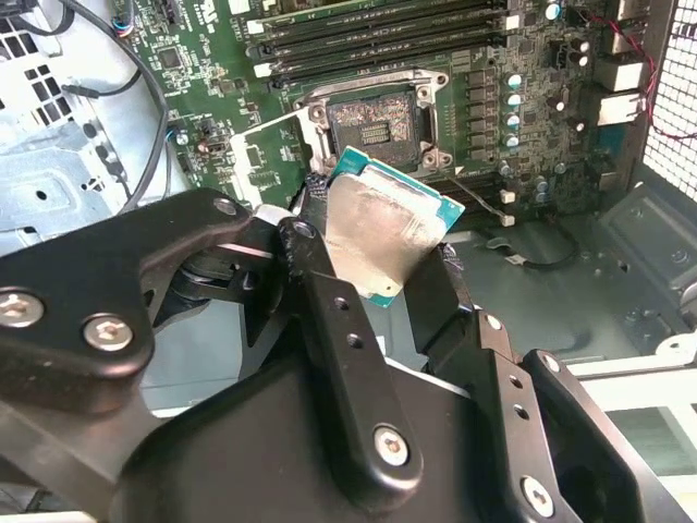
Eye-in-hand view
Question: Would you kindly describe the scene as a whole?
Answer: A black mechanical gripper with visible screws extends from the bottom of the view and holds a silver and green processor between its fingers. Behind it, a green motherboard with an open processor socket and long dark memory slots is mounted in an open metal computer case. Several cables run through the case, and a perforated metal panel is visible at the upper right.

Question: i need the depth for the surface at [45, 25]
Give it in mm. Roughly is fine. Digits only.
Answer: 276

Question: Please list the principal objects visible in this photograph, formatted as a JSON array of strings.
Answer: ["robotic gripper", "CPU", "motherboard", "CPU socket", "memory slots", "cables", "computer case"]

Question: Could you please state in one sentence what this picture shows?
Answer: The picture shows a black gripper holding a processor near the open socket of a green motherboard inside a computer case.

